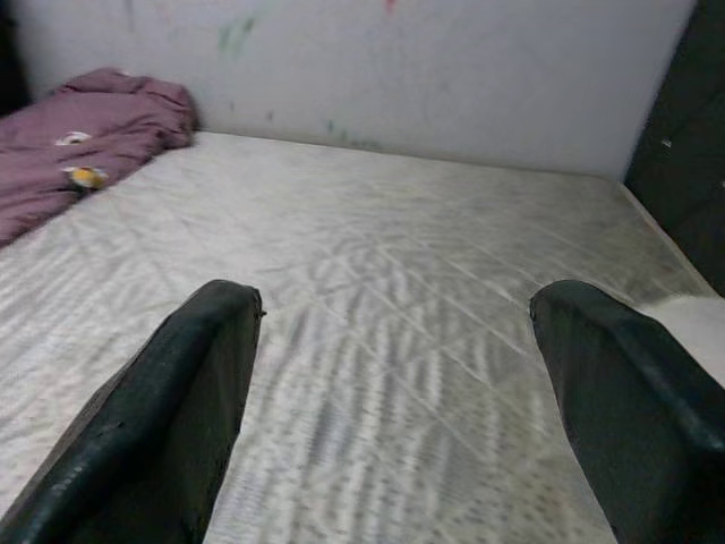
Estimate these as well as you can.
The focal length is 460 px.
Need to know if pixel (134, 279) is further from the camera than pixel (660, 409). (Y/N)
Y
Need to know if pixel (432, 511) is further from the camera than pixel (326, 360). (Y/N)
N
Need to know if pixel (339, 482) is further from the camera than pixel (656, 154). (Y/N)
N
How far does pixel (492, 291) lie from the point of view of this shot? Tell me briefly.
Close to 77 centimetres.
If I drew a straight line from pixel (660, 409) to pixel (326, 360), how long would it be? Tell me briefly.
It comes to 57 centimetres.
